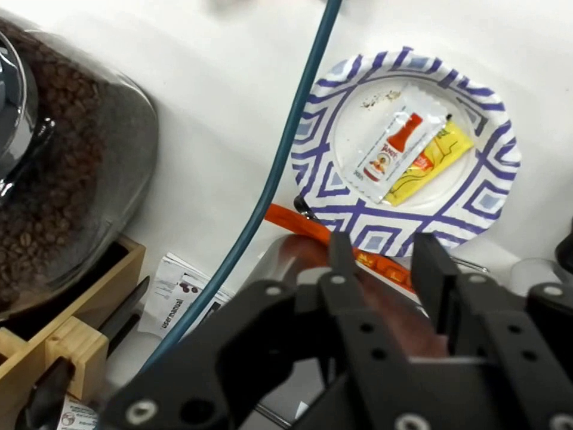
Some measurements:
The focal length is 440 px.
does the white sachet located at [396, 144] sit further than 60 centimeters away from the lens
No.
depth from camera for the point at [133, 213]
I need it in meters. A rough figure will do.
About 0.44 meters.
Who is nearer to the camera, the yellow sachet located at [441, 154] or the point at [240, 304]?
The point at [240, 304].
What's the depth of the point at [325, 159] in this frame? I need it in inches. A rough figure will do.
About 13 inches.
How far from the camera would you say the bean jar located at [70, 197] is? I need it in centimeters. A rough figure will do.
About 30 centimeters.
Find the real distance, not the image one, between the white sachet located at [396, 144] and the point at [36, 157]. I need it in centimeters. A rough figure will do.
About 24 centimeters.
